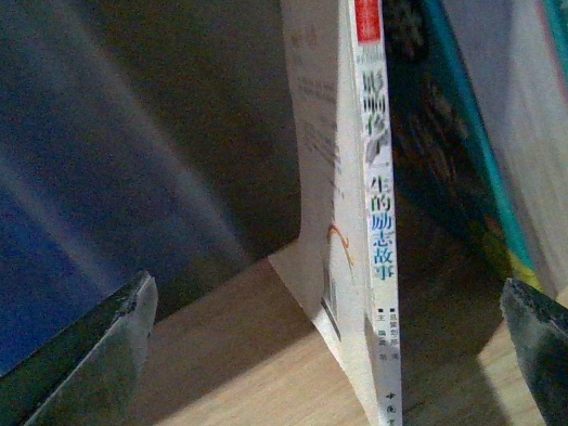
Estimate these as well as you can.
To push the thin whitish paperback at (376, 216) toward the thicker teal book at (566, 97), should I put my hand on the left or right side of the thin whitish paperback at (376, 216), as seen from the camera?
left
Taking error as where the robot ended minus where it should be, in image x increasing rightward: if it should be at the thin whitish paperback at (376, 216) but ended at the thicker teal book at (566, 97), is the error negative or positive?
positive
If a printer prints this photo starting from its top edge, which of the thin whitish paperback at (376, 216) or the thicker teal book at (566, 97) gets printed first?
the thicker teal book
